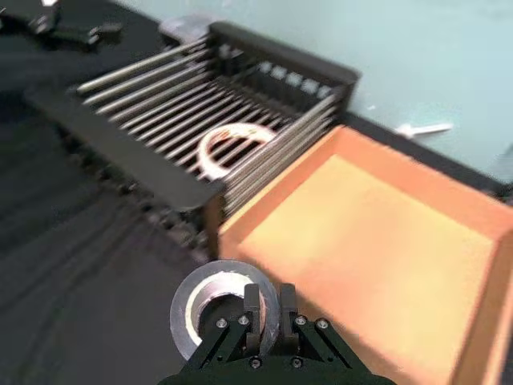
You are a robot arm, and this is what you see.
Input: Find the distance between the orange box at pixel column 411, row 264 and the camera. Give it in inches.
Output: Approximately 11.2in.
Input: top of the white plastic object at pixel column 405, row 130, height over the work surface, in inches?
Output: Approximately 1.2in.
